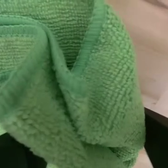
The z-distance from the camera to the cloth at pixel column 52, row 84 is 76 mm.
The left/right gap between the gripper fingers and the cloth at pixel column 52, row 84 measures 26 mm to the left.
